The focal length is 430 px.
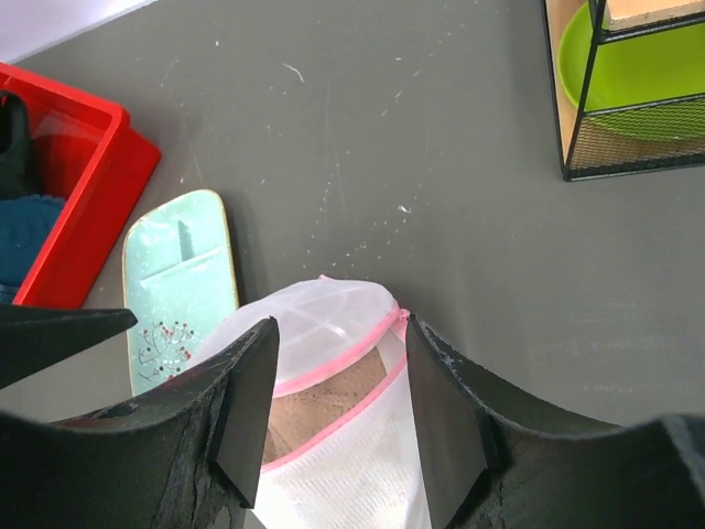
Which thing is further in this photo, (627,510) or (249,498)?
(249,498)

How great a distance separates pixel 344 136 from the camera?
43.6 centimetres

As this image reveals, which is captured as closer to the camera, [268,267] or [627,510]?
[627,510]

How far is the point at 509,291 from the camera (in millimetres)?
342

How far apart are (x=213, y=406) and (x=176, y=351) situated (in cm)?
38.8

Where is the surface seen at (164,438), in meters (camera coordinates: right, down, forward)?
(-0.026, 0.024, 0.060)

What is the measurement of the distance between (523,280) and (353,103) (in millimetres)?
246

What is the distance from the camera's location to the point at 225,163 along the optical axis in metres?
0.485

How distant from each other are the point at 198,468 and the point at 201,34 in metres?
0.615

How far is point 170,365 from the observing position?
1.414ft

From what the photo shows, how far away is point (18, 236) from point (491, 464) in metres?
0.587

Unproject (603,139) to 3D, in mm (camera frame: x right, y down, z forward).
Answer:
(173, -89, 295)

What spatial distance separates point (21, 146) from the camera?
1.674ft

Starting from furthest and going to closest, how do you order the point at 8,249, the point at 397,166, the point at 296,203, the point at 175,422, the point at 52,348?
1. the point at 8,249
2. the point at 296,203
3. the point at 397,166
4. the point at 52,348
5. the point at 175,422

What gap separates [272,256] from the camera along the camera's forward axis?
1.415ft

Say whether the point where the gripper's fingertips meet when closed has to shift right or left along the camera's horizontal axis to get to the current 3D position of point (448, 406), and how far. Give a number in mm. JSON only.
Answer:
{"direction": "right", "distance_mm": 24}

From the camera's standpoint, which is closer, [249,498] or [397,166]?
[249,498]

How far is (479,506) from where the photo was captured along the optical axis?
7.0 centimetres

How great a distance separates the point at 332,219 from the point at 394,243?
69mm

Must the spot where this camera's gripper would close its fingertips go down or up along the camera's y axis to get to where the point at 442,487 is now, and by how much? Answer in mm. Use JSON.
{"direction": "down", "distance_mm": 28}

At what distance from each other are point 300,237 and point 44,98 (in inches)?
17.08

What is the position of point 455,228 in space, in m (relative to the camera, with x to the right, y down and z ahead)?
(0.089, -0.034, 0.371)

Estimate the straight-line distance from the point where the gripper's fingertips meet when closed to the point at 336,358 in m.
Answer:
0.128

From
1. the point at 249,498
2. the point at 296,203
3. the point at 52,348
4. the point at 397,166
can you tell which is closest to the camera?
the point at 249,498

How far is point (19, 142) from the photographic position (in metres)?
0.513

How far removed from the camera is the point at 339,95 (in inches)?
17.73

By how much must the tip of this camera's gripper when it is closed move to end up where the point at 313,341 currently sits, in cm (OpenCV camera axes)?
(-2.2, 2.7, 13.2)
